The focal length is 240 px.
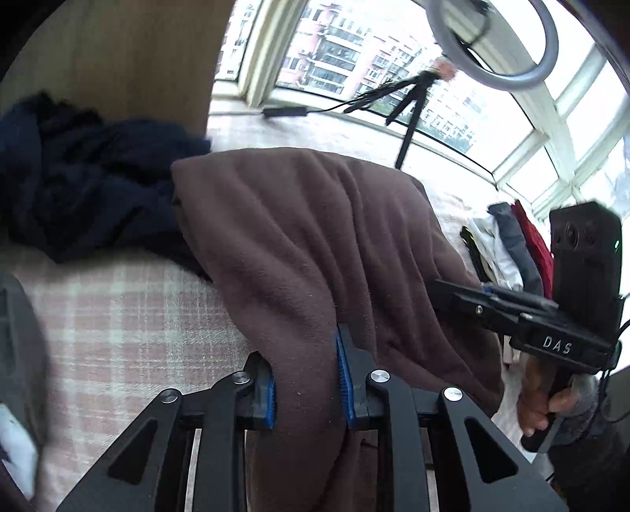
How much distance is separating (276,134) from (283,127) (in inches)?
1.17

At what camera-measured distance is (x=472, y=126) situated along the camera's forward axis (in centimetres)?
50.7

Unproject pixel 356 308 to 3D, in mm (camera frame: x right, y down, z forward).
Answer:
(24, 23, 127)

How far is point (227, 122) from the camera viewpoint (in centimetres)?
31.0

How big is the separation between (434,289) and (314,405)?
0.373 ft

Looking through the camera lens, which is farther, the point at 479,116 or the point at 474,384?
the point at 479,116

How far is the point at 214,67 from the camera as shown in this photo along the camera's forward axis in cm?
21.5

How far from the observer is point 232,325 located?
0.18m

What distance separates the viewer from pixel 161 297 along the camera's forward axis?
0.545 feet

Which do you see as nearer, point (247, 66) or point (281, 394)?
point (281, 394)

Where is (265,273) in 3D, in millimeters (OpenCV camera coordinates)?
(-21, 4, 107)

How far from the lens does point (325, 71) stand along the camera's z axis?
375mm

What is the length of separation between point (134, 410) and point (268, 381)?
13.5 cm

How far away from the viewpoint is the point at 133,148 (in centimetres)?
17.2

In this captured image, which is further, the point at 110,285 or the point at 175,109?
the point at 175,109

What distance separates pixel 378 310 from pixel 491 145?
0.82 m

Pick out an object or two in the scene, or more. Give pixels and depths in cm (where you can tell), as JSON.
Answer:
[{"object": "tripod", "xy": [415, 117], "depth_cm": 32.0}, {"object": "pink plaid bed cover", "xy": [130, 315], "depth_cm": 14.8}, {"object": "wooden panel", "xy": [118, 59]}, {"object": "folded brown fleece garment", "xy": [307, 244]}]

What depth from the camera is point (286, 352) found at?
0.09m
